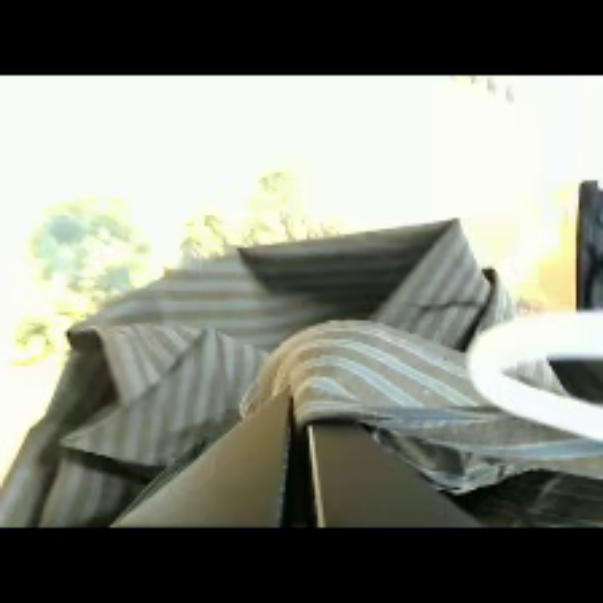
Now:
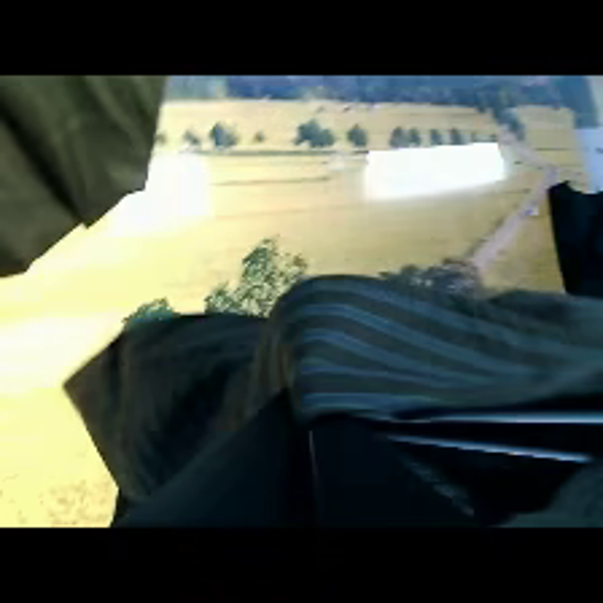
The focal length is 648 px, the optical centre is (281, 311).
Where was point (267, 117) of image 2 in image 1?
out of view
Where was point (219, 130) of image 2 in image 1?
out of view
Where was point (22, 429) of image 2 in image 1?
out of view
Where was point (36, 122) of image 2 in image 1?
out of view
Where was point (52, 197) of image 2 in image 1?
out of view
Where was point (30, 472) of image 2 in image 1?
out of view
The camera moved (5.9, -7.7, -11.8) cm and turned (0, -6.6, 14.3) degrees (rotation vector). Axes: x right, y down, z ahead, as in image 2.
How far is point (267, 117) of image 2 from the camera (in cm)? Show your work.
In image 1: out of view, so can't triangulate
Depth by eye ≈ 52.9 cm
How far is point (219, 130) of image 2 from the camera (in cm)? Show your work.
In image 1: out of view, so can't triangulate
Depth by eye ≈ 50.3 cm
